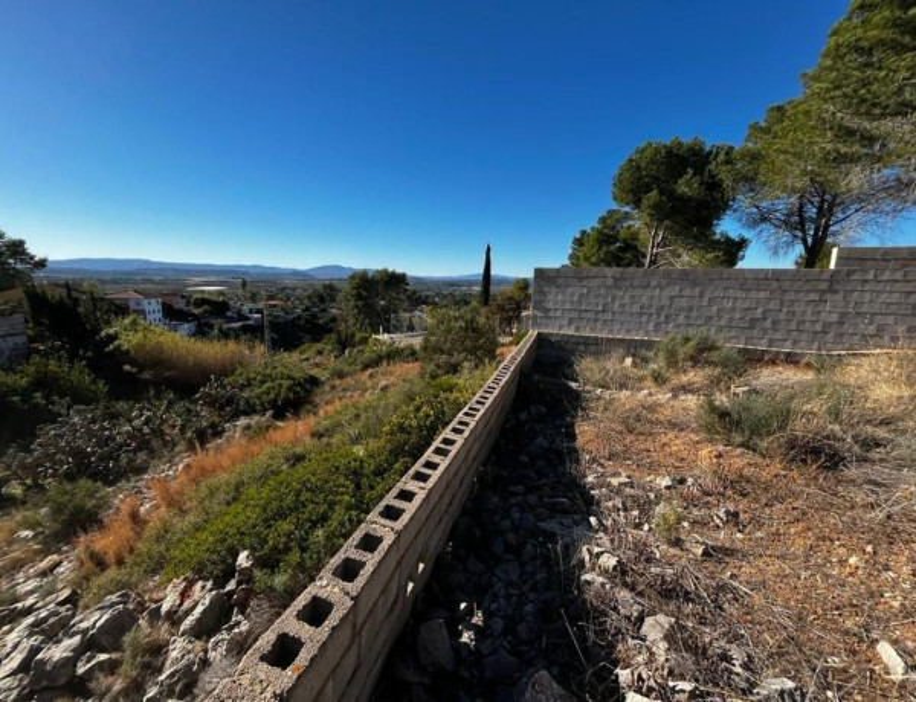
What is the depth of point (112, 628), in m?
2.18
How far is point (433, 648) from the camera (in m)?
1.83
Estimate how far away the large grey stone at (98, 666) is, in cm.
198.4
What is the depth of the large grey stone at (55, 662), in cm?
197.9
